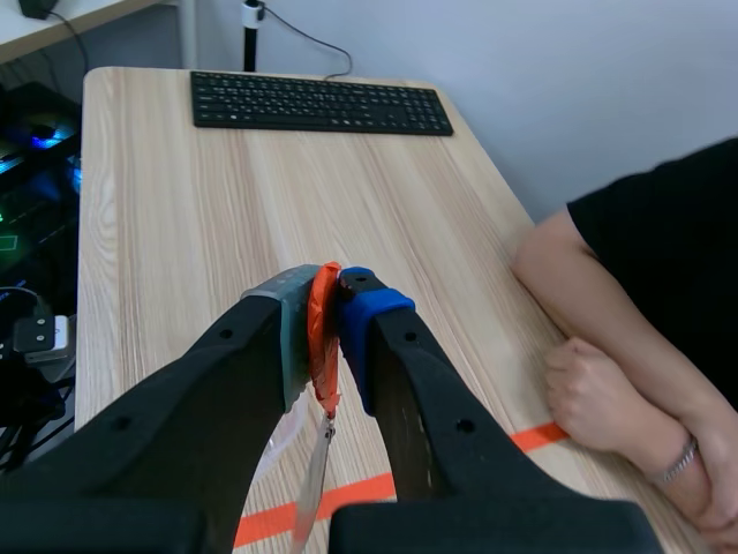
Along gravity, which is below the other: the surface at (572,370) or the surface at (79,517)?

The surface at (572,370).

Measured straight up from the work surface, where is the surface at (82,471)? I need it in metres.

0.357 m.

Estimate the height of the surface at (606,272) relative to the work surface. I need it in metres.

0.092 m.

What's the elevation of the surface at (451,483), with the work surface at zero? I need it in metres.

0.365 m.

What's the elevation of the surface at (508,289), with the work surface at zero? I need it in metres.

0.000 m.

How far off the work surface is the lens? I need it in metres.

0.422 m.

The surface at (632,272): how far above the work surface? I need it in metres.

0.107 m.

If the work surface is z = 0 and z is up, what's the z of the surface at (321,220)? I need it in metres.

0.000 m.

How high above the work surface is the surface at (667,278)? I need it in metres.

0.124 m.

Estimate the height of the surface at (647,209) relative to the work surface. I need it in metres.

0.155 m.

